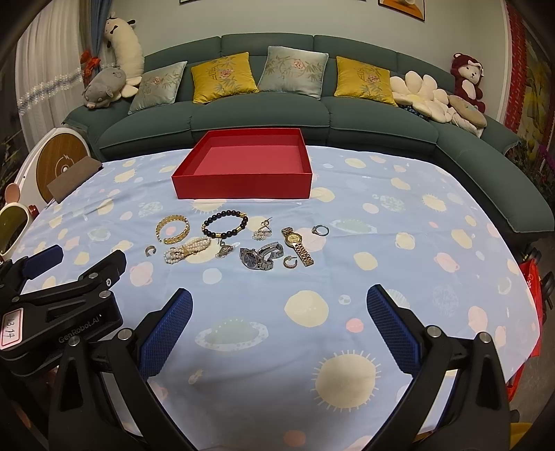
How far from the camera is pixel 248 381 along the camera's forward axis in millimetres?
158

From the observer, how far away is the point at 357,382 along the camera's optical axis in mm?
152

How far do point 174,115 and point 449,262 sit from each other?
4.157ft

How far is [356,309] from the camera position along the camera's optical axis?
213 mm

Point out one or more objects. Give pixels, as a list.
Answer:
- handwritten label [12, 328]
- red bag [530, 277]

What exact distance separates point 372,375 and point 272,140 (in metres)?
0.524

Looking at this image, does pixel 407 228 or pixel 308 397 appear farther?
pixel 407 228

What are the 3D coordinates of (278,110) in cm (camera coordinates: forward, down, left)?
(93.0, -55.2, -0.5)

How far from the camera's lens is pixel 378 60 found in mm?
1150

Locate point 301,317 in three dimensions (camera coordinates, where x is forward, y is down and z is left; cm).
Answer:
(20.9, 9.7, -2.5)

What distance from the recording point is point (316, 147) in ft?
1.711

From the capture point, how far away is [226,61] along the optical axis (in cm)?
109.9

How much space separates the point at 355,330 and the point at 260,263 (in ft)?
0.449

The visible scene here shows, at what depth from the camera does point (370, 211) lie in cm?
33.7

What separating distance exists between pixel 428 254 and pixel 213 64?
1561 mm

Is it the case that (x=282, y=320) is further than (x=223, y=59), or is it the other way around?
(x=223, y=59)

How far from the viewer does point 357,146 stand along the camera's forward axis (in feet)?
3.317
